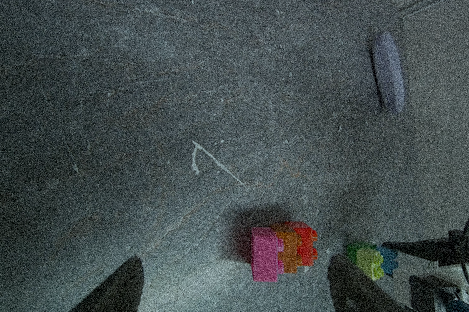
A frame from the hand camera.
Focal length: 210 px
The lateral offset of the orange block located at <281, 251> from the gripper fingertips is 3.8 cm to the right.
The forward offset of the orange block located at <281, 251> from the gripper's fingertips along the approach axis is 6.1 cm.
